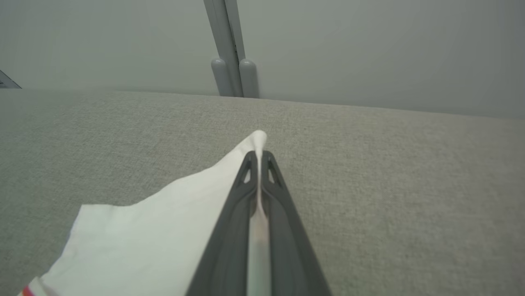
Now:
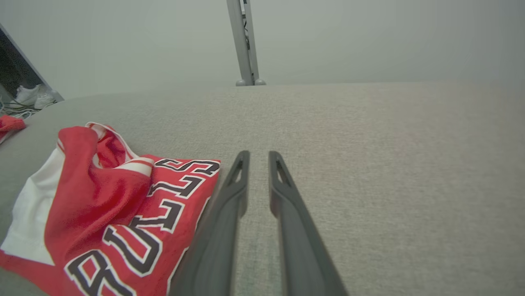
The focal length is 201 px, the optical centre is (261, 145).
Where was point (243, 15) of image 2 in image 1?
out of view
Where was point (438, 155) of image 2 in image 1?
out of view
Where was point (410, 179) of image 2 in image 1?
out of view
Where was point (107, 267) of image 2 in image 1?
out of view
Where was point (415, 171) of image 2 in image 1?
out of view
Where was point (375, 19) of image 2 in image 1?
out of view
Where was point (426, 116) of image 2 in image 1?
out of view
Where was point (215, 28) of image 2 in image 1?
out of view
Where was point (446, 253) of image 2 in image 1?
out of view
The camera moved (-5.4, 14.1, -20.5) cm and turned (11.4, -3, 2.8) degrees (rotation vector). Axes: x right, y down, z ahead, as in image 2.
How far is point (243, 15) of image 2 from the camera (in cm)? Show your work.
Same point in image 1: out of view, so can't triangulate
Depth ~ 58.8 cm
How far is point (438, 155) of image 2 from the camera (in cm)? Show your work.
Same point in image 1: out of view, so can't triangulate
Depth ~ 21.5 cm
